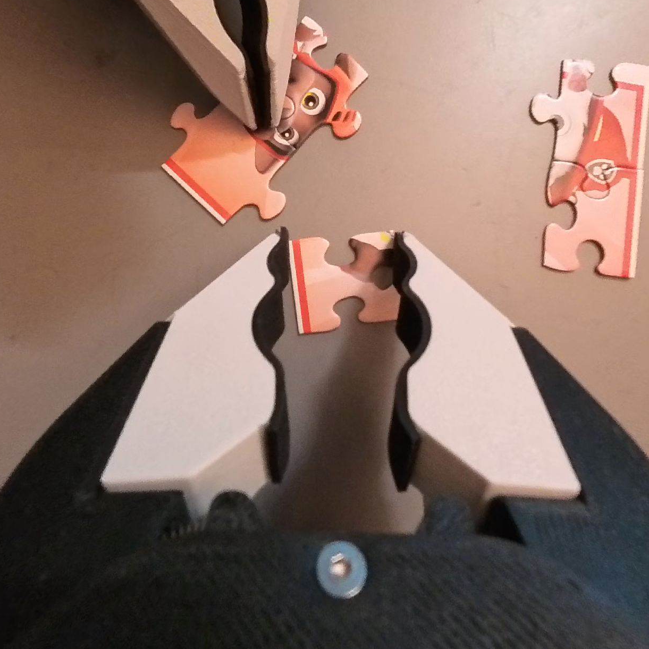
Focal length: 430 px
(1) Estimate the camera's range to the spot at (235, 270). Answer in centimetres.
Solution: 11.1 cm.
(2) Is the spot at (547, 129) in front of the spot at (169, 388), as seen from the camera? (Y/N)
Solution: N.
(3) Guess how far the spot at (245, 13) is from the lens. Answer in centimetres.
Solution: 12.4 cm.
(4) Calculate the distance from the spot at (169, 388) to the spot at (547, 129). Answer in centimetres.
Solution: 15.6 cm.
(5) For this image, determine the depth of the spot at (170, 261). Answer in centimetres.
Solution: 15.7 cm.
